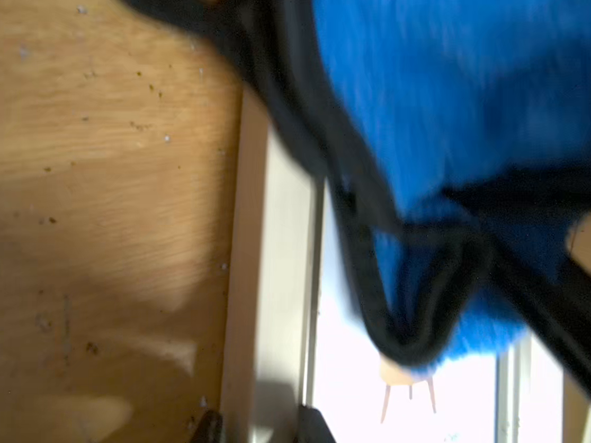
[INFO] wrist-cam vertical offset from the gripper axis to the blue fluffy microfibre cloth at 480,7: up: 92 mm
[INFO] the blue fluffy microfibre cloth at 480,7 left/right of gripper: right
